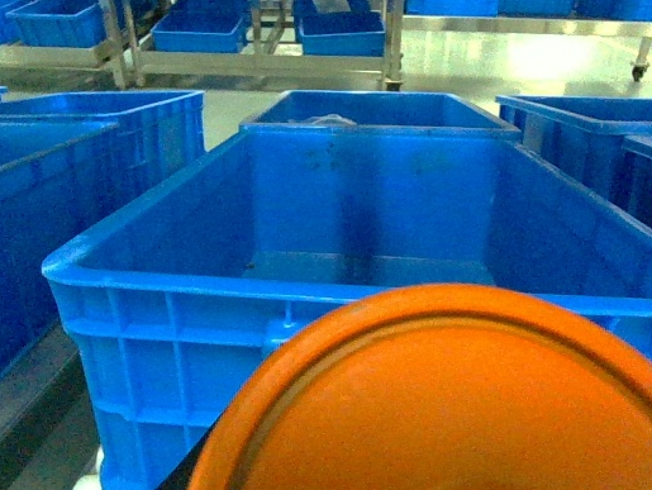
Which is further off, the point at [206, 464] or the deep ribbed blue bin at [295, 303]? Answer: The deep ribbed blue bin at [295, 303]
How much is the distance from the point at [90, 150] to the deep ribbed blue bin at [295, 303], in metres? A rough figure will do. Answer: 0.46 metres
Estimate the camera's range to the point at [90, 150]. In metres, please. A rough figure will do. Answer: 0.58 metres
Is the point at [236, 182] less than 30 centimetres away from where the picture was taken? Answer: No
